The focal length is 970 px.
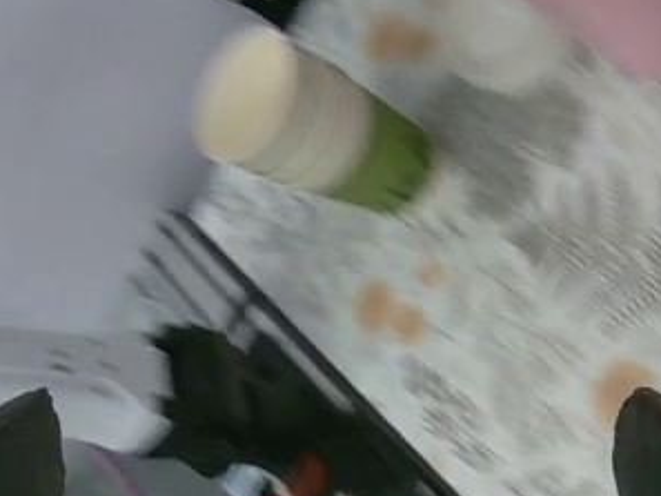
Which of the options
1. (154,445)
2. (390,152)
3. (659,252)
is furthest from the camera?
(390,152)

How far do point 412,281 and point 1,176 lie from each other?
0.388m

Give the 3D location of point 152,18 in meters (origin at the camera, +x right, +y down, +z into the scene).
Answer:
(-0.155, -0.199, 0.849)

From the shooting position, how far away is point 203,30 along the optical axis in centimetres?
87.9

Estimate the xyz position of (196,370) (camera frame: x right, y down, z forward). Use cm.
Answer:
(-8.6, 7.9, 61.8)

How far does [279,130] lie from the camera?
578 millimetres

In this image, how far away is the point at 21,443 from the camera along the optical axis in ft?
0.421

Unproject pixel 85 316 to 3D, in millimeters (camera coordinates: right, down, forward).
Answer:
(-239, 68, 943)

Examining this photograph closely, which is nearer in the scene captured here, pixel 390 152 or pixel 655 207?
pixel 655 207

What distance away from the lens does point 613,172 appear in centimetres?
58.3

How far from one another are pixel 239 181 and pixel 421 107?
212 mm

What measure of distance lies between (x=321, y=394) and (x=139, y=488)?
0.231m

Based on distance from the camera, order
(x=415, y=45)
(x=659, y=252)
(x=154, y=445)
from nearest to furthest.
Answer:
(x=659, y=252) → (x=154, y=445) → (x=415, y=45)

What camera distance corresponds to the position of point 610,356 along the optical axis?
1.806 ft

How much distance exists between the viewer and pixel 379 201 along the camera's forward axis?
66.4cm

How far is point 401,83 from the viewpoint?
29.15 inches

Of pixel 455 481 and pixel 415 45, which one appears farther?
pixel 415 45

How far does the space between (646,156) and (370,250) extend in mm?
224

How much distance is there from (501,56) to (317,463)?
0.309 metres

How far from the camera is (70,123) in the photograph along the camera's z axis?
2.786 feet

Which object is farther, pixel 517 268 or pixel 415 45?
pixel 415 45

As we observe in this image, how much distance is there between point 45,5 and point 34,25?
19mm

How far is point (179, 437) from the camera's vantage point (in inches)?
23.72
